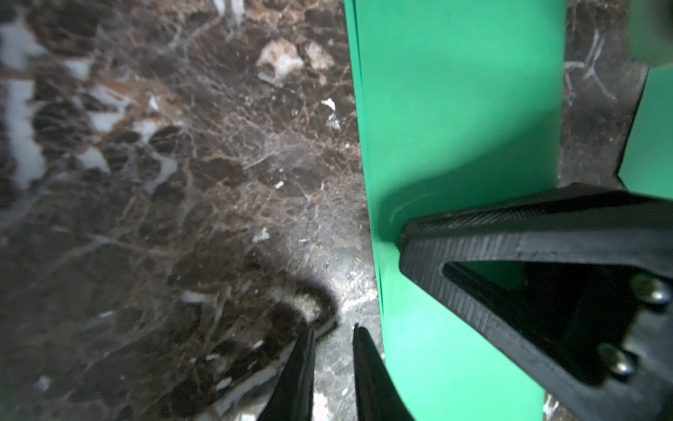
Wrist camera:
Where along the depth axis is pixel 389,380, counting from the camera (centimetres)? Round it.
7 centimetres

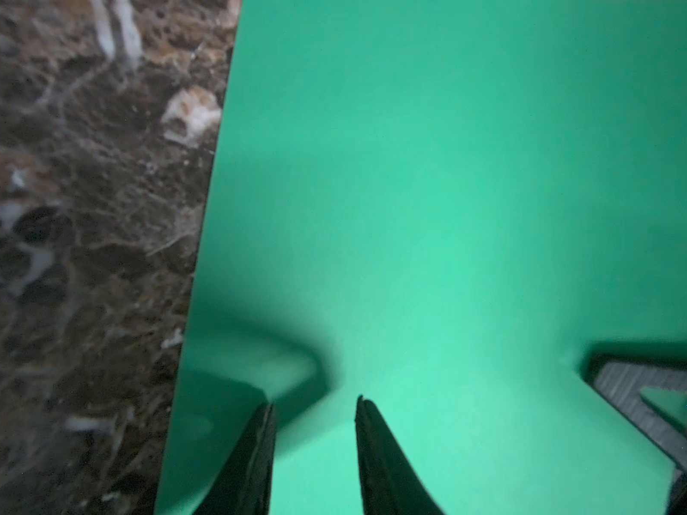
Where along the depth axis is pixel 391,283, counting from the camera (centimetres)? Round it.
10 centimetres

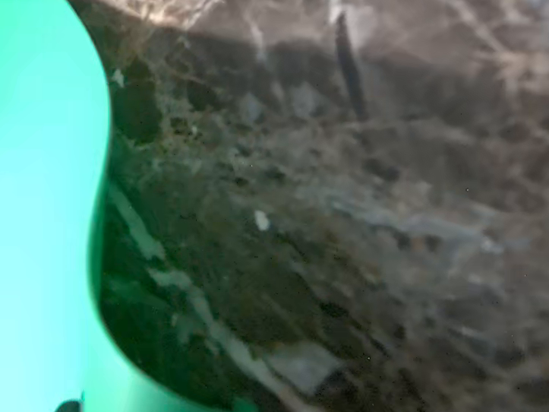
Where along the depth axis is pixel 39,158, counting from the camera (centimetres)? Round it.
12 centimetres

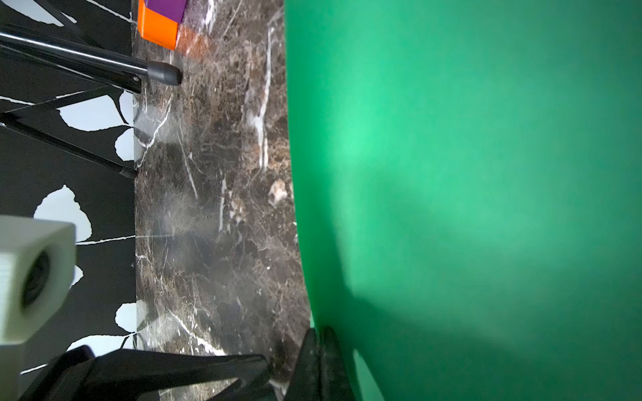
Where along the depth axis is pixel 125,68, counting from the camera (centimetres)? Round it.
21 centimetres

